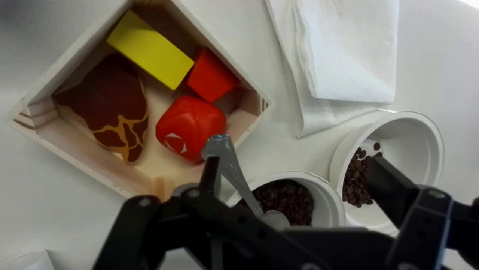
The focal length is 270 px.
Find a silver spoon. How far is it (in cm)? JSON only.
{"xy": [218, 147], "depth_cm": 18.8}
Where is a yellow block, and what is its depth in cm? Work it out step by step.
Pixel: (133, 38)
Endpoints: (139, 66), (161, 35)
Size in pixels = sqrt((161 - 139)**2 + (66 - 35)**2) = 38 px
Real size ~ 2.9 cm
Depth = focal length * real size / size in pixels = 270 * 2.9 / 38 = 20.6 cm
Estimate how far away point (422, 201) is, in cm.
10.9
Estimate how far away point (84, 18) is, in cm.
21.8
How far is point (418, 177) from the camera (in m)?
0.347
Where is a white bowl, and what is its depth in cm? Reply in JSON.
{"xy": [405, 131], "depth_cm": 33.1}
